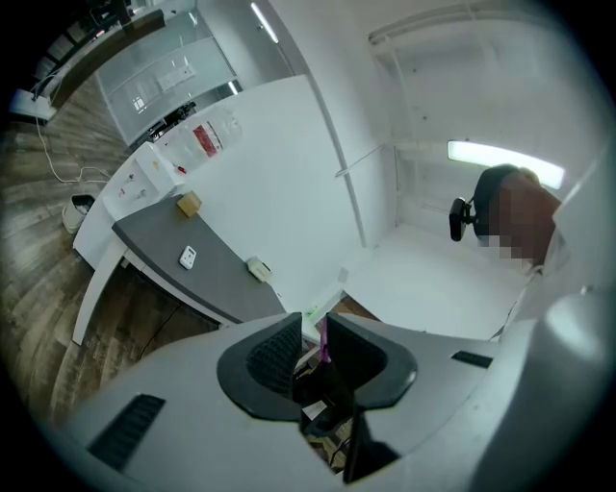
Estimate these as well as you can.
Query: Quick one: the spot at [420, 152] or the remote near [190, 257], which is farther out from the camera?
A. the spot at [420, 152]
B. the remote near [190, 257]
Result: A.
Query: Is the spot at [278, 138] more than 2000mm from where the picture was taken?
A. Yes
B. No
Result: B.
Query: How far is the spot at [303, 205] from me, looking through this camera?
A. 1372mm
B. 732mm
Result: A.
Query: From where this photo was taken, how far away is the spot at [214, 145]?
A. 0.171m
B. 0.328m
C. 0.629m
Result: C.
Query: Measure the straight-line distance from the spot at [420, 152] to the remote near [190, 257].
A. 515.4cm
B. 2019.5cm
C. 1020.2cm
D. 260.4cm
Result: D.
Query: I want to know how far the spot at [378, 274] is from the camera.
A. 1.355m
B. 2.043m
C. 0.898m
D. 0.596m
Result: B.
